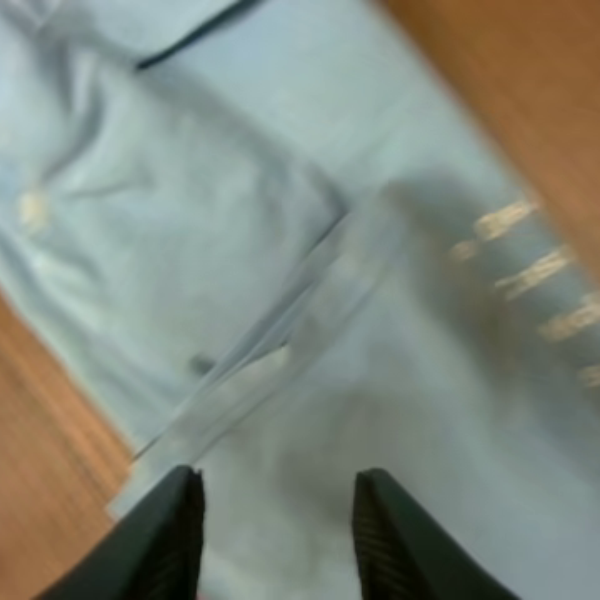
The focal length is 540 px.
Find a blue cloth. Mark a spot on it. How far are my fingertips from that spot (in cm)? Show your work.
Where the fingertips would meet: pixel (275, 496), depth ≈ 9.5 cm
Blue cloth: pixel (242, 215), depth ≈ 20.0 cm
Forward = object depth - fingertip depth = 20.0 - 9.5 = 10.5 cm
Right of the fingertips ≈ -1.2 cm
Down from the fingertips ≈ -6.5 cm
Straight-line distance = √(forward² + right² + down²) = √(10.5² + (-1.2)² + (-6.5)²) = 12.4 cm
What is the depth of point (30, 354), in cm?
24.8
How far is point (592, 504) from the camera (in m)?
0.190
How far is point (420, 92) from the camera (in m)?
0.183
